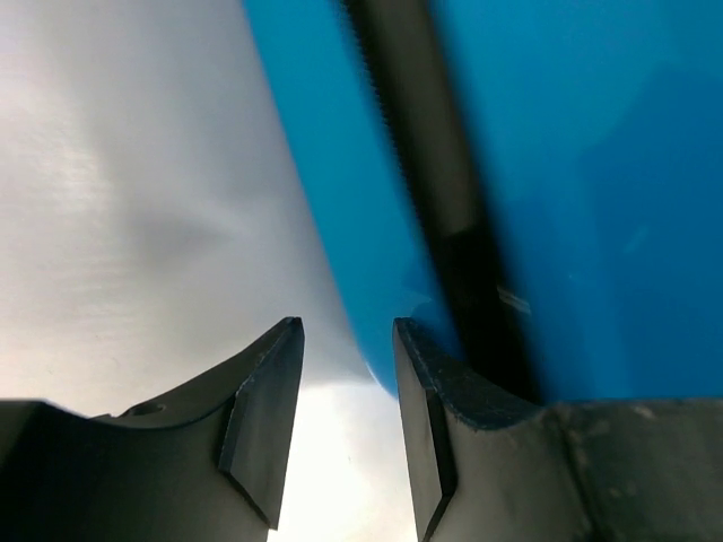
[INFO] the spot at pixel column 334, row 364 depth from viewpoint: 7 inches
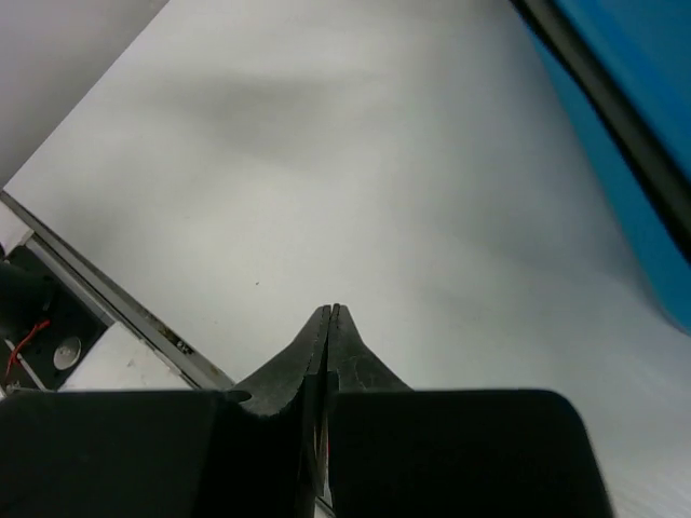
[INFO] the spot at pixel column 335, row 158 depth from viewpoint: 14 inches
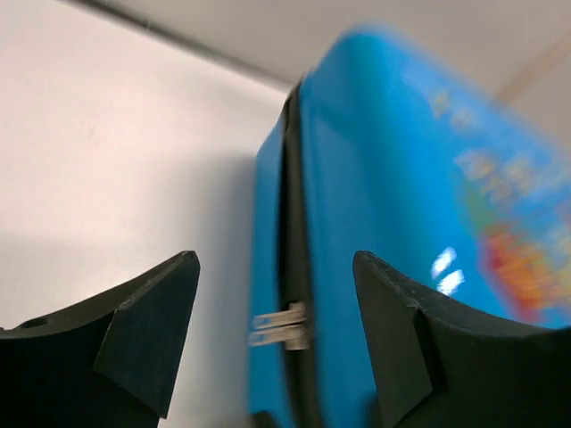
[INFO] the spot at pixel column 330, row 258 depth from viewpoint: 10 inches
